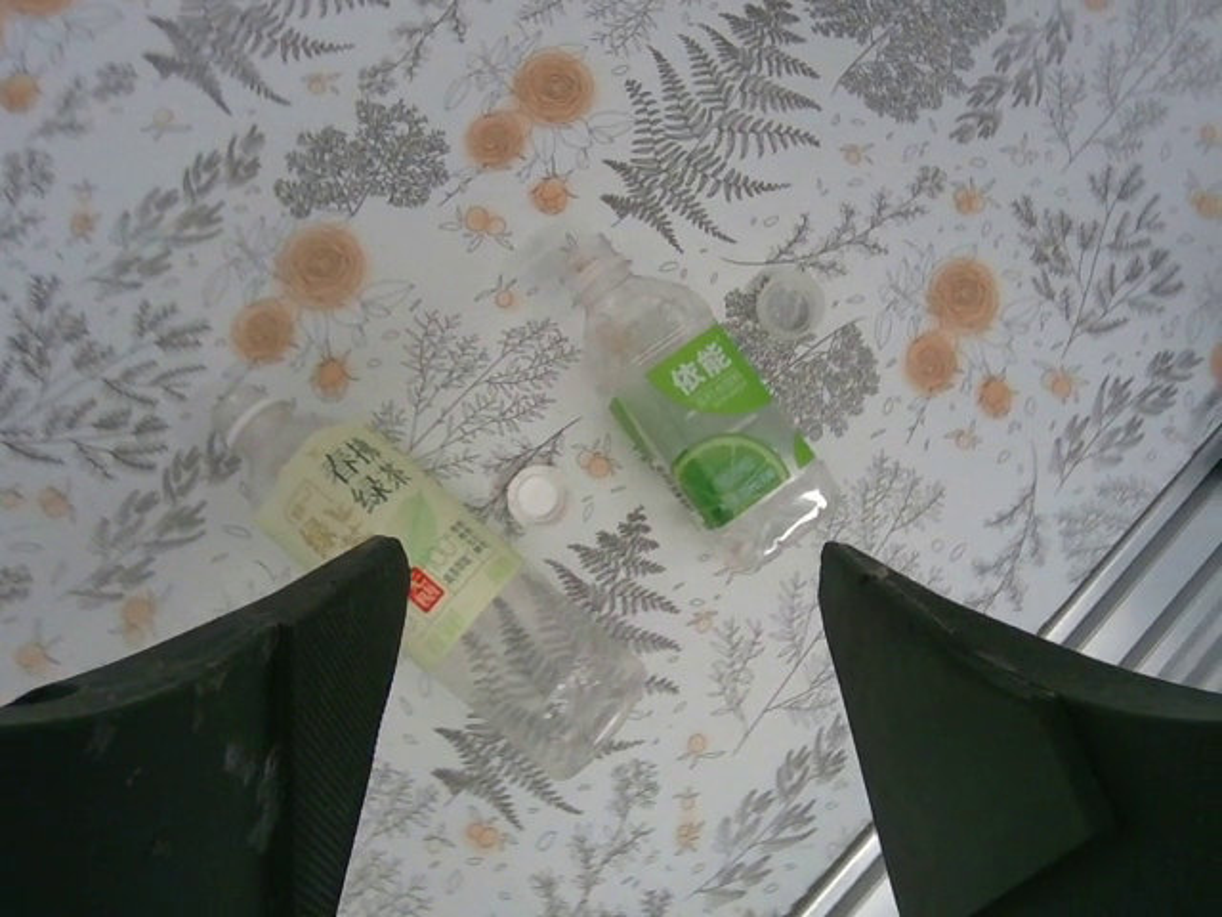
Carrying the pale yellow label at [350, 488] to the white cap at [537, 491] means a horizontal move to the right in the frame.
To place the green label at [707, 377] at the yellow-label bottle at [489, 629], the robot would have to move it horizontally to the left in the image.
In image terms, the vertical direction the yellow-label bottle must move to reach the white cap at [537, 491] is up.
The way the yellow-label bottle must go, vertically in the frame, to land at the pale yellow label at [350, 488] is up.
